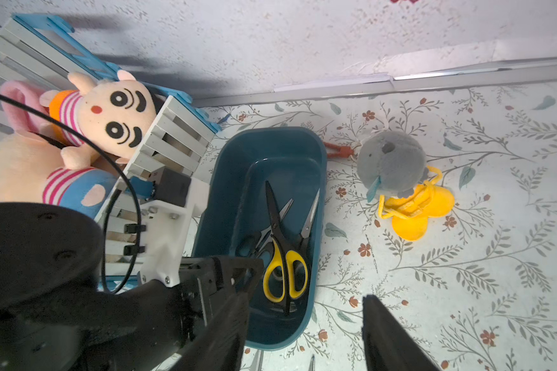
[request] Which direction in the camera image, left or right, would you advise sending the gripper so it ends up nearer the grey plush toy?
[reply] Right
[request] Which direction, right or left, is a sideways-moving arm going if it passes over the yellow-and-black scissors before the grey plush toy?
[reply] Right
[request] Using top-left origin pixel coordinates, which of the grey plush toy or the yellow-and-black scissors has the maximum vertical coordinate?
[reply] The yellow-and-black scissors
[request] Treated as a south-up map, would the yellow-and-black scissors lie to the south of the grey plush toy?
[reply] No
